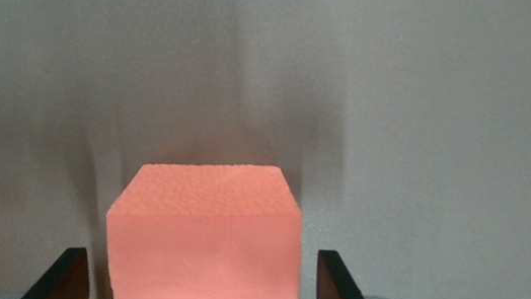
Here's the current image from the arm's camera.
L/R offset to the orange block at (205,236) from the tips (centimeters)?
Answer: It's 0.4 centimeters right.
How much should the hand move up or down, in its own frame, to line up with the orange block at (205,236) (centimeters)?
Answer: Shift 3.4 centimeters up to line up.
